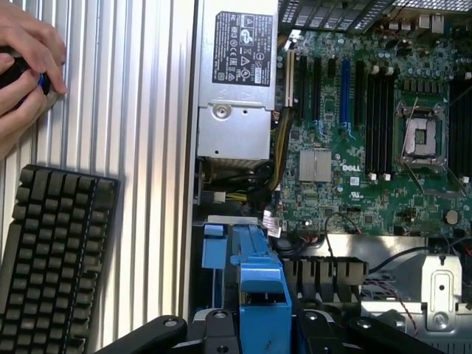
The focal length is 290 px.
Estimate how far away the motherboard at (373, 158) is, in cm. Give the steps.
True span: about 28.5 cm
Opposite edges: (373, 234), (375, 30)
Apparent span = sqrt((375 - 373)^2 + (234 - 30)^2) = 204 px
Distance = focal length * true span / apparent span = 290 * 28.5 / 204 = 40.5 cm
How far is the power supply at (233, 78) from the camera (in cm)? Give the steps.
True span: about 6.6 cm
Opposite edges: (198, 78), (276, 80)
Apparent span = sqrt((276 - 198)^2 + (80 - 78)^2) = 78 px
Distance = focal length * true span / apparent span = 290 * 6.6 / 78 = 24.5 cm
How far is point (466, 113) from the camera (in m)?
0.406
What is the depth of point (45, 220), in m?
0.360
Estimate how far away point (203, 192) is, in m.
0.271
